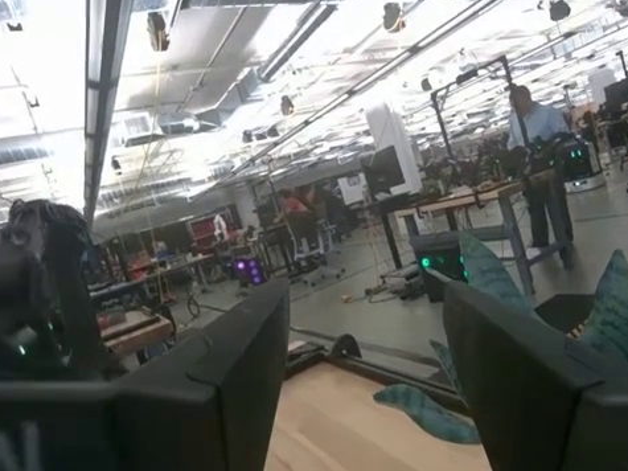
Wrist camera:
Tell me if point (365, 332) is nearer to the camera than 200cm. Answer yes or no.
no
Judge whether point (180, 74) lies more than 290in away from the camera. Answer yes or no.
no
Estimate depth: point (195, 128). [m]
About 5.299m.
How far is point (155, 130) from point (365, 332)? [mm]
About 3469mm, straight-line.
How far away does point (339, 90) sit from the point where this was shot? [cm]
It's about 509.8cm away.
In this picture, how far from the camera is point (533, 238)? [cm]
Its depth is about 362.1cm.
